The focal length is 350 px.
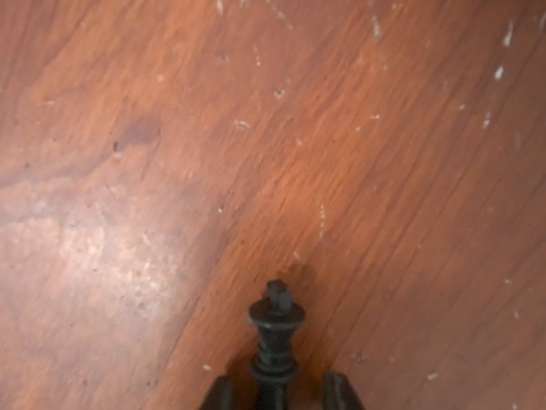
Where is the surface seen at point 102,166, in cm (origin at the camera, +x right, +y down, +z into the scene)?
(-4.2, -0.9, 8.8)

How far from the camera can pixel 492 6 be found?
0.269 ft

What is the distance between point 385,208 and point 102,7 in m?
0.082

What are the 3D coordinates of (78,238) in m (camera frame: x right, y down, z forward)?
(-0.050, 0.008, 0.091)

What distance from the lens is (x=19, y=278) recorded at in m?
0.093

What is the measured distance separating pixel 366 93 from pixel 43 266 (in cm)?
9.2

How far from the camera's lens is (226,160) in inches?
3.46

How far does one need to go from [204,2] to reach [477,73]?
0.226ft

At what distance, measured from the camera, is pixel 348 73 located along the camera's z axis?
3.32 inches

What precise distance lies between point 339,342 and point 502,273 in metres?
0.049

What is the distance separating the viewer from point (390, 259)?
0.302 feet

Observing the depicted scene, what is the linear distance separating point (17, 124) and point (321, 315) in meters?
0.089

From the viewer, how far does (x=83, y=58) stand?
0.084 metres

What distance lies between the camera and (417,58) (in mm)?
84

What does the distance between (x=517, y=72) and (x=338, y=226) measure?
58 millimetres

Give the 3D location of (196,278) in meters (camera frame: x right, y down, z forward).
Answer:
(-0.020, 0.018, 0.093)

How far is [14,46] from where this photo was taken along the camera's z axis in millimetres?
83

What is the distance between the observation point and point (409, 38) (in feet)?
0.273
